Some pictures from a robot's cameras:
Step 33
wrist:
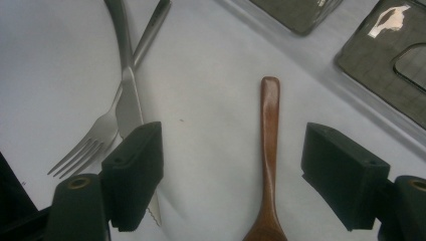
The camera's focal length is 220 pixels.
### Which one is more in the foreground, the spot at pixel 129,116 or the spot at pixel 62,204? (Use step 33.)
The spot at pixel 62,204

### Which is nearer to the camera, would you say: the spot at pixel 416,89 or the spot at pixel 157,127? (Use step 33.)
The spot at pixel 157,127

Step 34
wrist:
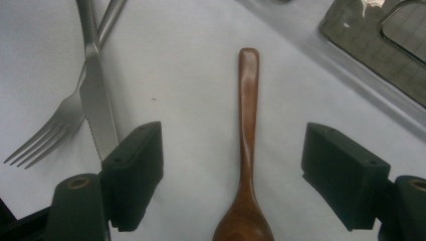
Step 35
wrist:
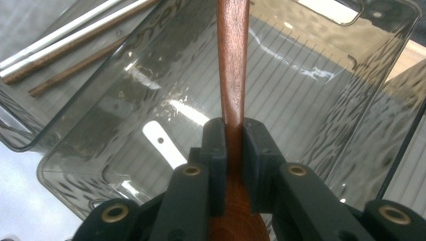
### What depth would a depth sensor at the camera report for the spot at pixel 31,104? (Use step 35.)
22.8 cm

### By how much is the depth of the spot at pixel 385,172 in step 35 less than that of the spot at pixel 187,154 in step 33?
4.1 cm

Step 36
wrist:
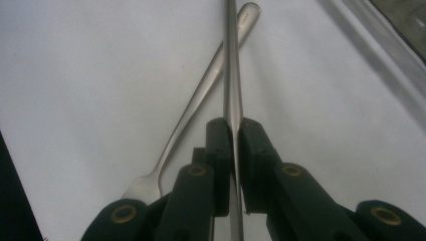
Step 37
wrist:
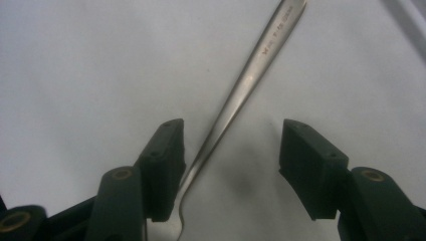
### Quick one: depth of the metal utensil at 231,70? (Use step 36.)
13.6 cm

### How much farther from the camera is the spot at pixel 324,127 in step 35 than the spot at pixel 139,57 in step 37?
9.1 cm

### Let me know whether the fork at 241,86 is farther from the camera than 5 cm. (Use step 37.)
Yes

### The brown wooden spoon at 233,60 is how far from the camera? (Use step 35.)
8.5 cm

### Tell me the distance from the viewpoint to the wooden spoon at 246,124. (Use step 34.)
15.8 cm

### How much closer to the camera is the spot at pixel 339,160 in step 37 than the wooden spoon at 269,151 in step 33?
10.2 cm

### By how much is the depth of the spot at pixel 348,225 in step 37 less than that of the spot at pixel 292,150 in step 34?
9.7 cm

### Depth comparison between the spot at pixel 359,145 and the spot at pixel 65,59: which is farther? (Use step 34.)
The spot at pixel 65,59

